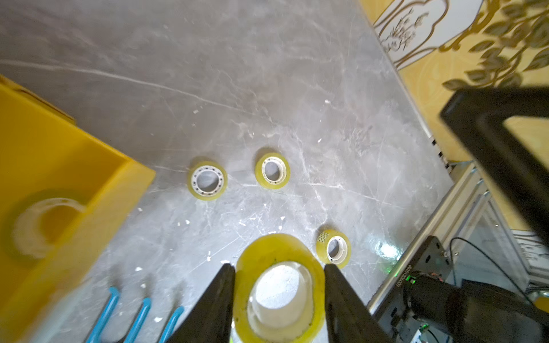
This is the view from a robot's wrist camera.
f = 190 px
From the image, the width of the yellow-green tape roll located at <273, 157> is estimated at five centimetres.
